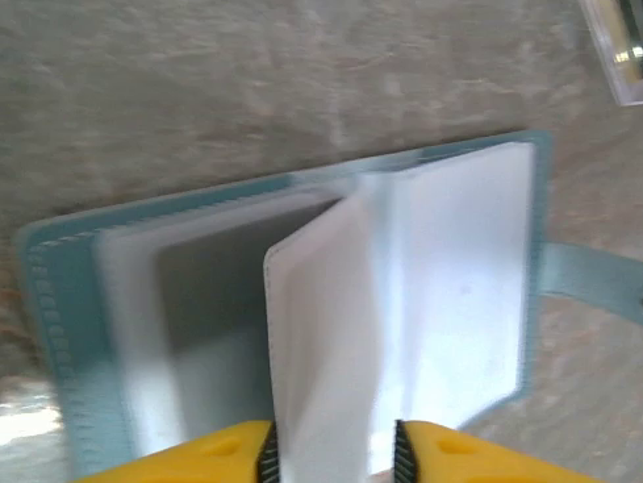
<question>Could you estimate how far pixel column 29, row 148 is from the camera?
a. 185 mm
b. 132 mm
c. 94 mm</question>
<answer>c</answer>
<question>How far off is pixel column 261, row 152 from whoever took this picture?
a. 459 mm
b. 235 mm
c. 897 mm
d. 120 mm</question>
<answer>d</answer>
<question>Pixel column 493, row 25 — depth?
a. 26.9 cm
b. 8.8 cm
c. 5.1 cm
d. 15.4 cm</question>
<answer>d</answer>
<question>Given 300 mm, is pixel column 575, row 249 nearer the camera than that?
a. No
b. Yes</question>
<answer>b</answer>
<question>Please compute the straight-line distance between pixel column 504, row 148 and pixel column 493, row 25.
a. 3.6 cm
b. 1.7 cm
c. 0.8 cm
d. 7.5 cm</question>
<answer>a</answer>
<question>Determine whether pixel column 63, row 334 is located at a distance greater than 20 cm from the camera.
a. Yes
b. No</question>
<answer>b</answer>
